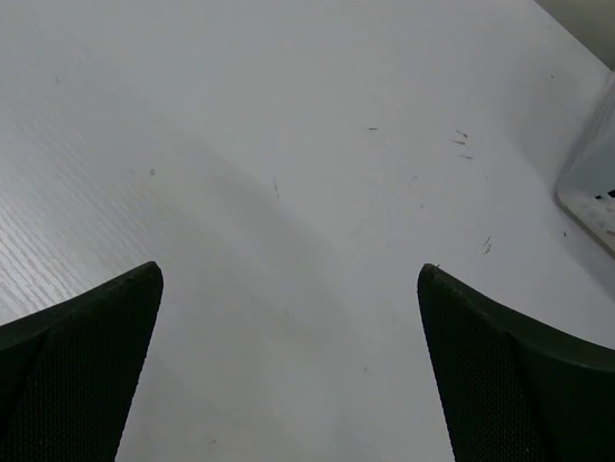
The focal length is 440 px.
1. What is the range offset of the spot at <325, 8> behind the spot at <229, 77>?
6.3cm
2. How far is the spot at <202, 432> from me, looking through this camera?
19.9cm
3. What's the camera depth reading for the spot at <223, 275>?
23.1cm
